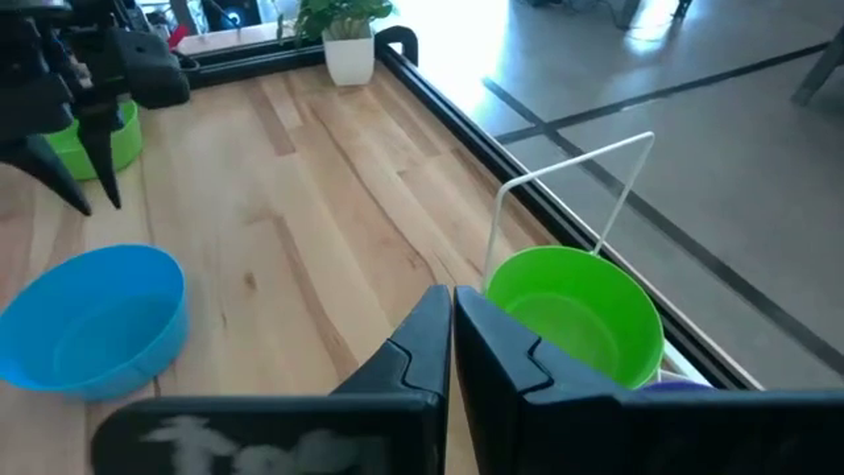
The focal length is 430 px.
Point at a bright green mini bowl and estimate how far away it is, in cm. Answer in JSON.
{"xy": [572, 297], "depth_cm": 34.1}
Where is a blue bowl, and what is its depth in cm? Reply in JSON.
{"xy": [95, 321], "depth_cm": 34.1}
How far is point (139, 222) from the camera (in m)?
0.420
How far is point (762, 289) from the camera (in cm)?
144.1
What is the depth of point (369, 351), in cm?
33.0
